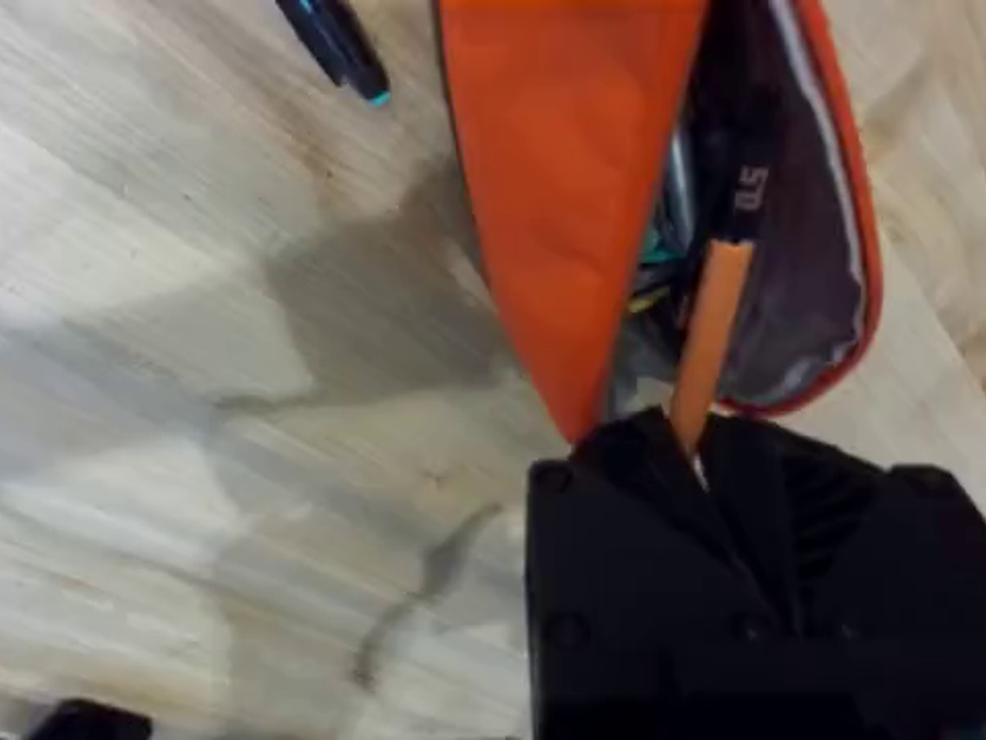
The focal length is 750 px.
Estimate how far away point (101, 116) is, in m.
0.218
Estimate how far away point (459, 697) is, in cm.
43.4
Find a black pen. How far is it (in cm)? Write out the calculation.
Pixel: (342, 31)
Endpoints: (317, 61), (363, 33)
Span in pixels = sqrt((363 - 317)**2 + (61 - 33)**2) = 54 px
True span ~ 1.5 cm
Distance = focal length * true span / span in pixels = 750 * 1.5 / 54 = 20.8 cm
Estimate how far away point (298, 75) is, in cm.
22.6
